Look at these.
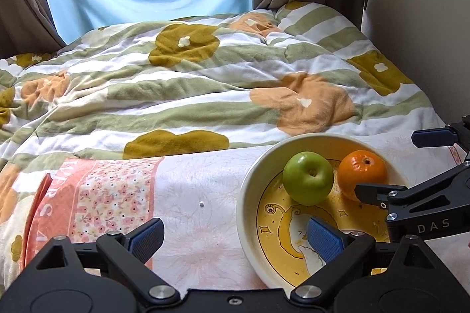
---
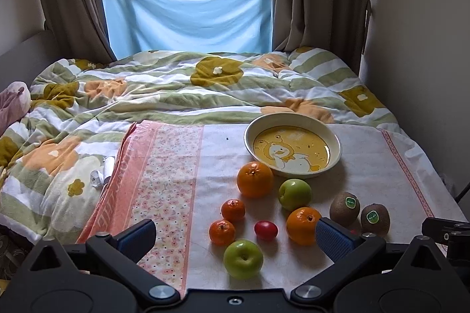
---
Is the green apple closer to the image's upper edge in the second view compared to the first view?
no
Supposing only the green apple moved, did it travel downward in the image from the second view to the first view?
no
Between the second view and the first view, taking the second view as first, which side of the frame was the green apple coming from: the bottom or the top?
the bottom
